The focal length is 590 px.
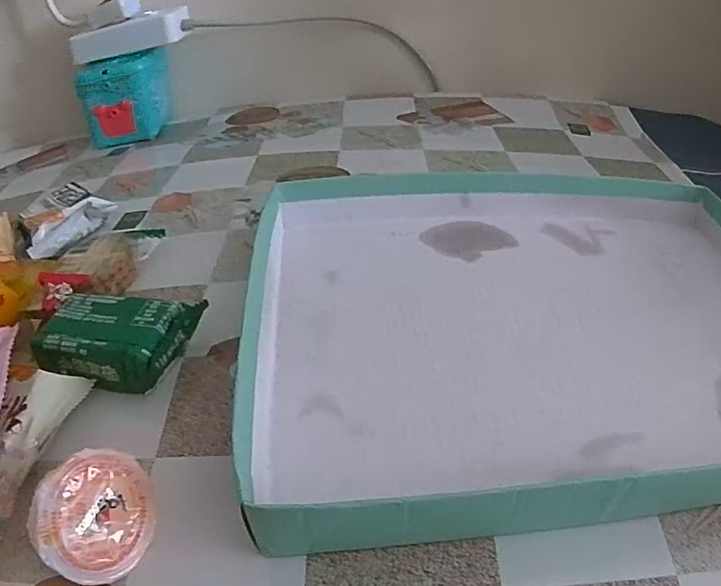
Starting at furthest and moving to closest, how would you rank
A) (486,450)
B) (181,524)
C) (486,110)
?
(486,110)
(486,450)
(181,524)

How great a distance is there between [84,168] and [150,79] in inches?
4.06

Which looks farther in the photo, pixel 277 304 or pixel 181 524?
pixel 277 304

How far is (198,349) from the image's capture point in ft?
0.915

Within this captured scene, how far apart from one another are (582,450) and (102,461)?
17.9 cm

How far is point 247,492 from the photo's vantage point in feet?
0.576

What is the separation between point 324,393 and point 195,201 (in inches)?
8.77

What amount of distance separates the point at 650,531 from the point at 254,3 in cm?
56.0

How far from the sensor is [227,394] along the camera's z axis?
25.3 centimetres

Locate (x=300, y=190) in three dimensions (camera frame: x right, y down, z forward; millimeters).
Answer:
(-36, -63, 356)

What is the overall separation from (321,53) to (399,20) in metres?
0.084

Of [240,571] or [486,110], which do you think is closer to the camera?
[240,571]

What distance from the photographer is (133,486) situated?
189 mm

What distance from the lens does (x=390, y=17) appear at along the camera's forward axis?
55.4 cm

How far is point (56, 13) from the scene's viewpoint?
0.495 meters

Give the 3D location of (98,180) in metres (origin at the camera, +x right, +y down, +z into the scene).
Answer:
(-0.222, -0.107, 0.473)

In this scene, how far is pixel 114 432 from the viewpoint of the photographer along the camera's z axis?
23.8 centimetres

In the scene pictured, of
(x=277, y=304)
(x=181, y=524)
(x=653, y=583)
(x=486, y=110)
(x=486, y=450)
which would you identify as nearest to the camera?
(x=653, y=583)

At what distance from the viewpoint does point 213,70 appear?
1.889ft

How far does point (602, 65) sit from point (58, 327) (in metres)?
0.572

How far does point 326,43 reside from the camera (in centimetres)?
56.7

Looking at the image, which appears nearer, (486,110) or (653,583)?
(653,583)

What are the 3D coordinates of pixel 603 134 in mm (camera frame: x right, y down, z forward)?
(220, -159, 511)
